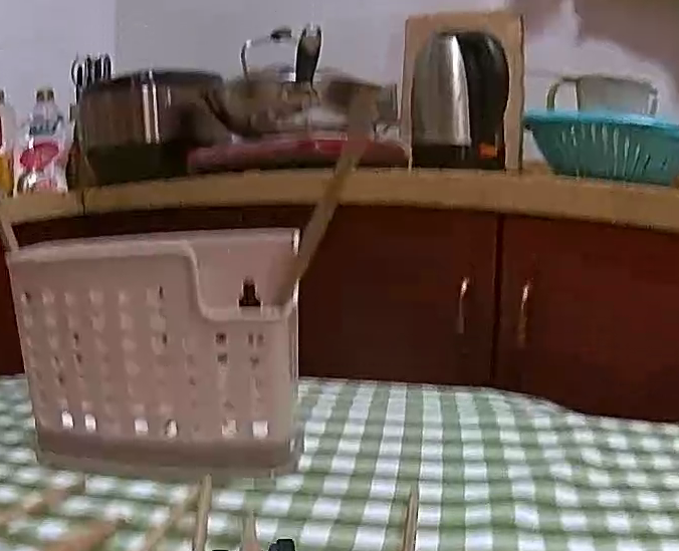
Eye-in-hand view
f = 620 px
Q1. How far away does the checked cloth at (x=595, y=542) sit from the point where this was shot (millimetres)? Number only.
A1. 289

Q2. camera to pixel (x=278, y=186) distance pls
I need it in millimetres. Number only.
A2. 802

Q3. Need depth of pixel (x=241, y=367) from the camera. I need it in millimetres. Number only.
A3. 350

Q4. How far back from the lens is pixel (x=479, y=458) (millimetres)? Number only.
A4. 391

Q5. Between pixel (x=642, y=437) and pixel (x=138, y=221), which is at greater depth?
A5. pixel (x=138, y=221)

Q6. does the camera sit more than 700 millimeters from pixel (x=524, y=6)
Write 1 for yes and 0 for no.
A6. 1

